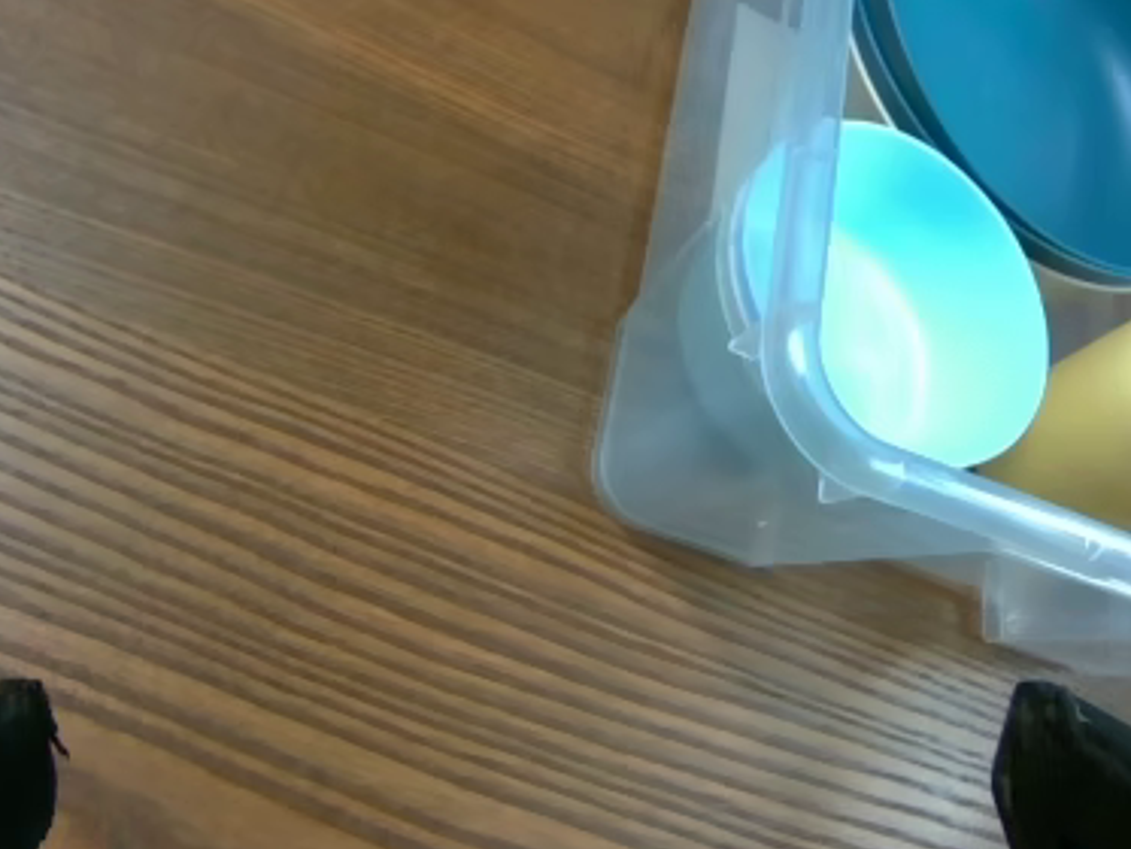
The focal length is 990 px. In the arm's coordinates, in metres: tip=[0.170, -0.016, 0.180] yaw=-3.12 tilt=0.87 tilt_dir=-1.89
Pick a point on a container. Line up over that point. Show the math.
Container: pixel (695, 471)
Spot straight below the gripper: (262, 736)
Offset right in the picture ≈ 0.102 m
Offset up in the picture ≈ 0.069 m
Picture right, in the arm's axes = (cos(yaw), sin(yaw)) = (cos(-3.12), sin(-3.12)) = (-1.000, -0.022)
Picture up, in the arm's axes = (-sin(yaw), cos(yaw)) = (0.022, -1.000)
Move = offset right × picture right + offset up × picture up = 0.102 × (-1.000, -0.022) + 0.069 × (0.022, -1.000) = (-0.100, -0.071) m
Goal = tip + move = (0.170, -0.016) + (-0.100, -0.071) = (0.070, -0.087) m
Distance to move = √((-0.100)² + (-0.071)²) = 0.123 m
Lined up already (within 0.02 m)? 0.123 ≥ 0.02, so no
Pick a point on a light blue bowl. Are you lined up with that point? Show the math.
Light blue bowl: pixel (932, 301)
Spot straight below the gripper: (262, 736)
Offset right in the picture ≈ 0.217 m
Offset up in the picture ≈ 0.149 m
Picture right, in the arm's axes = (cos(yaw), sin(yaw)) = (cos(-3.12), sin(-3.12)) = (-1.000, -0.022)
Picture up, in the arm's axes = (-sin(yaw), cos(yaw)) = (0.022, -1.000)
Move = offset right × picture right + offset up × picture up = 0.217 × (-1.000, -0.022) + 0.149 × (0.022, -1.000) = (-0.214, -0.154) m
Goal = tip + move = (0.170, -0.016) + (-0.214, -0.154) = (-0.044, -0.170) m
Distance to move = √((-0.214)² + (-0.154)²) = 0.264 m
Lined up (within 0.02 m)? 0.264 ≥ 0.02, so no
